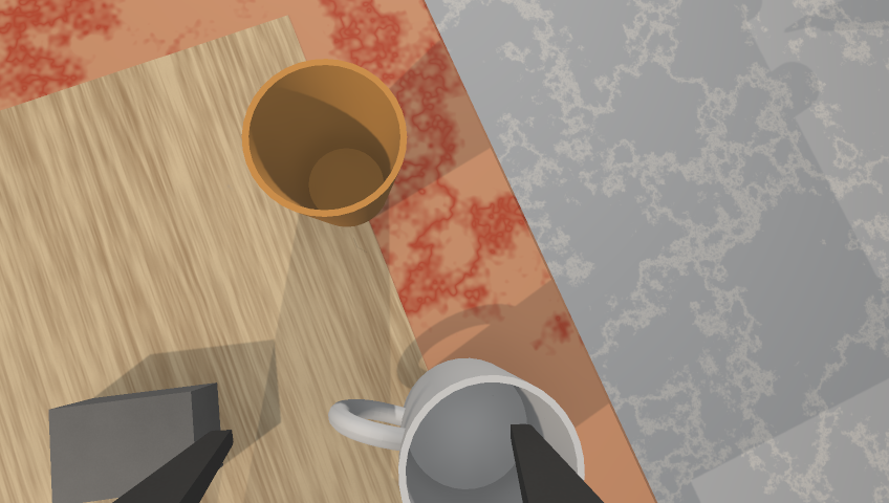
Prompt: How far the fingers are from the block (centimeters)?
Response: 20.1cm

Prompt: How far ahead along the tool axis is the mug at <460, 432> from the TCP (centimeters)?
Response: 16.1cm

Prompt: Tool tip moves 47cm along its heading. Still short of the cup at <325, 140> afterwards? True or false?
Response: false

Prompt: In the wrist view, how should the gripper be shifted to sit in line with the cup at <325, 140> (centimeters)?
Response: 5.0cm left and 6.2cm up

Prompt: what in-plane offset gets the end effector aligned with the surface at <129, 121> in the wrist cam view
Measure in centimeters.
Response: 17.3cm left and 7.3cm up

Prompt: How much more forward travel do the fingers need to be level with the surface at <183, 24> (centimeters)?
Response: 24.7cm

Prompt: Determine the displacement, expressed in the gripper frame, that brings the fingertips to the surface at <122, 204>. Measure in centimeters.
Response: 17.4cm left, 2.5cm up and 20.2cm forward

